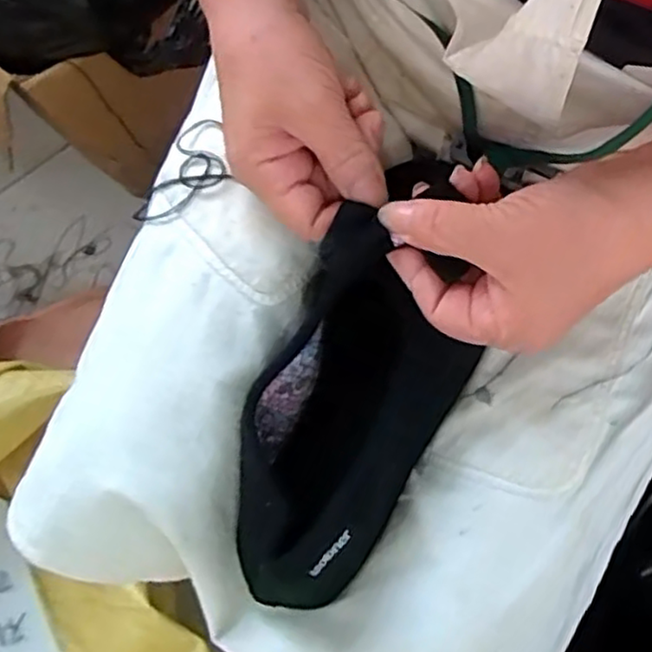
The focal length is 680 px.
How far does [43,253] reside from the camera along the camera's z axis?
88.2 cm

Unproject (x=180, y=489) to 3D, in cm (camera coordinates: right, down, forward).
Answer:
(-6.4, 7.3, 34.6)

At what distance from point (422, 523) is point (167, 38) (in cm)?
41.1

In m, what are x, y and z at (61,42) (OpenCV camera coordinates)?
(-0.219, -0.241, 0.581)

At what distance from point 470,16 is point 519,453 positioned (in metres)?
0.20

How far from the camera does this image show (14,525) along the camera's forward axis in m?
0.38

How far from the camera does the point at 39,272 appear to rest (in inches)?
34.56

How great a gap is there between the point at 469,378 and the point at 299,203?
123 millimetres

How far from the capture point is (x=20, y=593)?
61.7 centimetres

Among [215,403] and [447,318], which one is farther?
[215,403]

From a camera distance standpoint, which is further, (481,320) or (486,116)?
(486,116)

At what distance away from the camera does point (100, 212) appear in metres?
0.88

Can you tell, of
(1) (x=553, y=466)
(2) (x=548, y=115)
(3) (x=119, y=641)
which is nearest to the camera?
(2) (x=548, y=115)

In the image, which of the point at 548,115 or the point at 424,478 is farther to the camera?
the point at 424,478

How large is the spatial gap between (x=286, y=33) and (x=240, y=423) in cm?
18.7

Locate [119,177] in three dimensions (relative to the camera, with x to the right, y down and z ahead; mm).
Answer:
(-207, -158, 724)

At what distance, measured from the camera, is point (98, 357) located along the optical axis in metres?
0.38

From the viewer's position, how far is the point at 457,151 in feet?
1.17

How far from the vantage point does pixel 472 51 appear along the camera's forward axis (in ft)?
0.84

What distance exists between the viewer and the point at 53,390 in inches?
23.28

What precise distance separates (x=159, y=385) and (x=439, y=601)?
0.17 m

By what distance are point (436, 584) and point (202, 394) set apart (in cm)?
14.1

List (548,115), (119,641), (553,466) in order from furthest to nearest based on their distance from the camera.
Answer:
(119,641) > (553,466) > (548,115)
